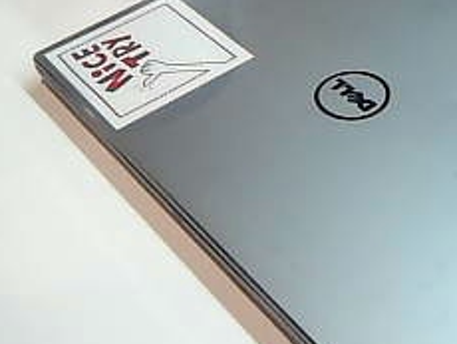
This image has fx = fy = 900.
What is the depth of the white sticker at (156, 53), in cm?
54.1
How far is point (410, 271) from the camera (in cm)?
39.4
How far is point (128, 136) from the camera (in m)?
0.481
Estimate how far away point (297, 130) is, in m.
0.468
